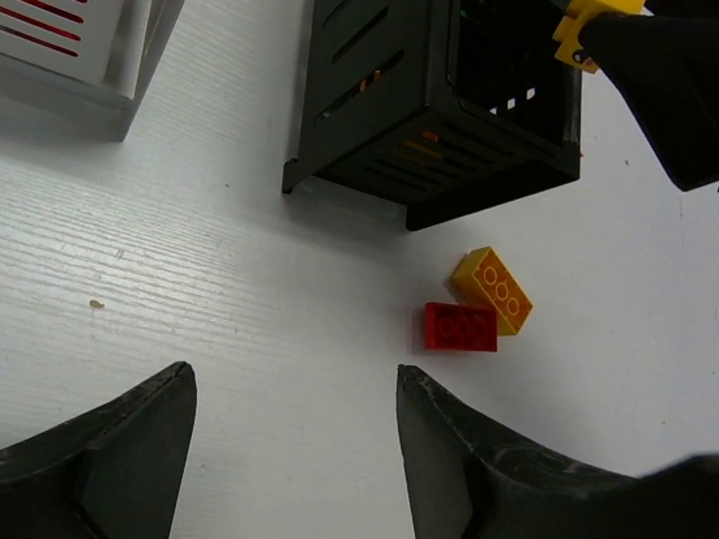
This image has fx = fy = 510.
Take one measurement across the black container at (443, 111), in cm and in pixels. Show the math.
Real size ≈ 14.9 cm
Edges: (303, 114), (578, 114)
Apparent size = 578 - 303 = 275 px
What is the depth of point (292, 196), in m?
0.324
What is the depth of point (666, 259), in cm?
54.8
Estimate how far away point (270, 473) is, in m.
0.303
